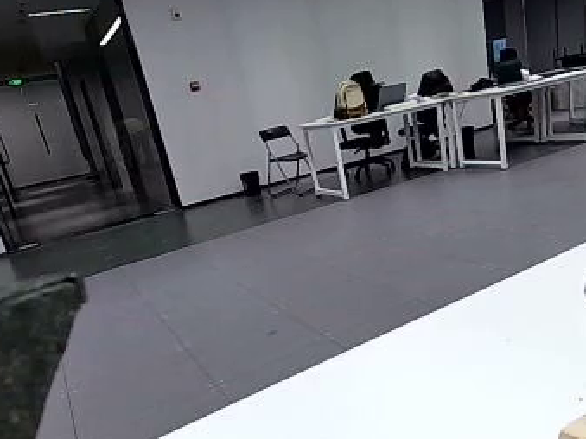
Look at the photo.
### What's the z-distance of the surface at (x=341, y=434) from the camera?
Approximately 40.6 centimeters.

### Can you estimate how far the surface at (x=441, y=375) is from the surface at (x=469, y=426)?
7.9 centimeters

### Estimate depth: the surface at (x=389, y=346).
53.5 centimeters from the camera.

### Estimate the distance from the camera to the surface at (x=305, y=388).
48.8 centimeters, roughly.

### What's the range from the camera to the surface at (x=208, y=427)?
Close to 46.1 centimeters.

